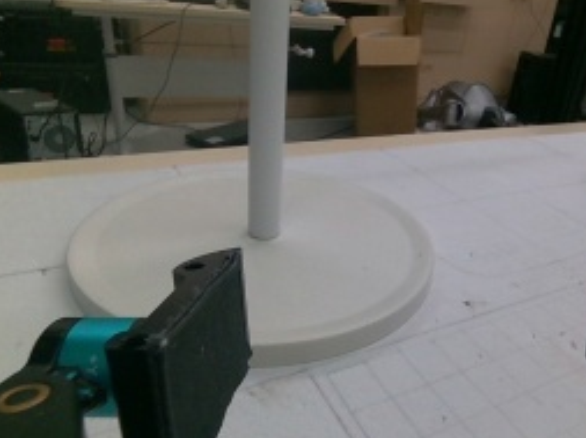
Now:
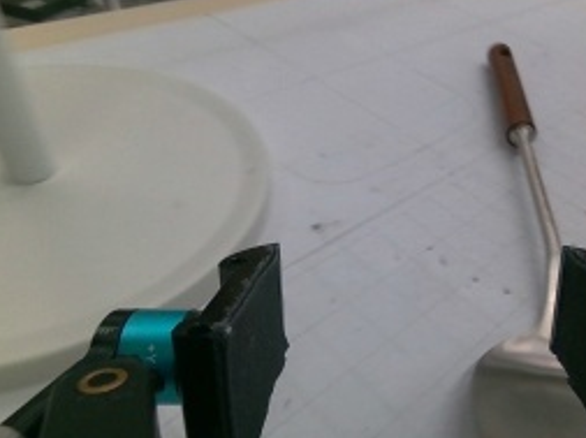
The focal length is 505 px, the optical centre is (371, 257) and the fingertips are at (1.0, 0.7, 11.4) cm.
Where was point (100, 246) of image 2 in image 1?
[310, 286]
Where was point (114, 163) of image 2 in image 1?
[319, 235]
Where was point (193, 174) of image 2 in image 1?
[375, 251]
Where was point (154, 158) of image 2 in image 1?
[346, 236]
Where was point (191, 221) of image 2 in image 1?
[373, 281]
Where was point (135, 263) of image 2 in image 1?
[333, 302]
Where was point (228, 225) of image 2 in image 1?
[401, 289]
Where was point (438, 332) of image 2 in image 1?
[569, 394]
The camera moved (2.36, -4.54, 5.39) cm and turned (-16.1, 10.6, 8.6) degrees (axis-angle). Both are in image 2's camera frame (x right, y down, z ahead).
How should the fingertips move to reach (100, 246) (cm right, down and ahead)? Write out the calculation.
In image 1: (310, 286)
Lens distortion: small
Without the rotation = (310, 286) rotated by (16.1, -10.6, -8.6) degrees = (204, 157)
Shift in x = 204 - 100 = 104 px
Pixels from centre = 204 - 371 = -167 px
Depth = (focal length * move right - pixels from centre * move ahead) / shift = (505 * 2.36 - (-167) * 5.39) / 104 = (1191.8 - (-900.13)) / 104 = 2091.93 / 104 = 20.1 cm
Right of the camera = (x - centre x) * depth / focal length = (100 - 371) * 20.1 / 505 = -10.8 cm
Down from the camera = (y - centre y) * depth / focal length = (246 - 257) * 20.1 / 505 = -0.4 cm
Offset = (right, down, depth) - fingertips = (-10.8, -0.4, 20.1) - (1.0, 0.7, 11.4) = (-11.8, -1.1, 8.7) cm
Between the fingers? no
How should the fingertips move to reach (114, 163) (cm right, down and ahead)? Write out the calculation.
In image 1: (319, 235)
Lens distortion: small
Without the rotation = (319, 235) rotated by (16.1, -10.6, -8.6) degrees = (202, 100)
Shift in x = 202 - 114 = 88 px
Pixels from centre = 202 - 371 = -169 px
Depth = (focal length * move right - pixels from centre * move ahead) / shift = (505 * 2.36 - (-169) * 5.39) / 88 = (1191.8 - (-910.91)) / 88 = 2102.71 / 88 = 23.9 cm
Right of the camera = (x - centre x) * depth / focal length = (114 - 371) * 23.9 / 505 = -12.2 cm
Down from the camera = (y - centre y) * depth / focal length = (163 - 257) * 23.9 / 505 = -4.4 cm
Offset = (right, down, depth) - fingertips = (-12.2, -4.4, 23.9) - (1.0, 0.7, 11.4) = (-13.2, -5.1, 12.5) cm
Between the fingers? no
